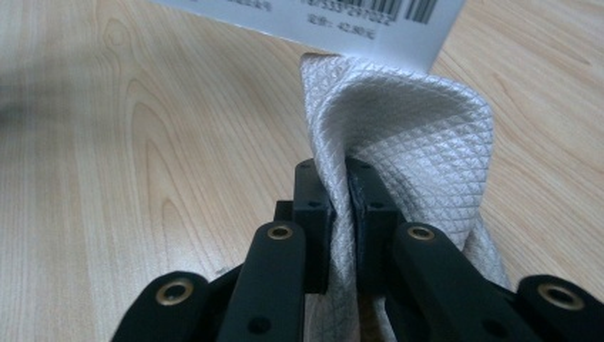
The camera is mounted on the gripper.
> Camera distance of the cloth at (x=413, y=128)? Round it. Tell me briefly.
10 cm.
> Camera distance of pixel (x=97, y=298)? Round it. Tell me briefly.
15 cm.
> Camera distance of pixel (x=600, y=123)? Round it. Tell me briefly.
18 cm.
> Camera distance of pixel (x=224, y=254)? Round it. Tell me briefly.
16 cm.
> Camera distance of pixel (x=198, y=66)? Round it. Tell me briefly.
24 cm.
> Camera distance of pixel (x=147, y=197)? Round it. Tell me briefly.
18 cm.
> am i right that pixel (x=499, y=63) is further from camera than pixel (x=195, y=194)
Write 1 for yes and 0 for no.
1
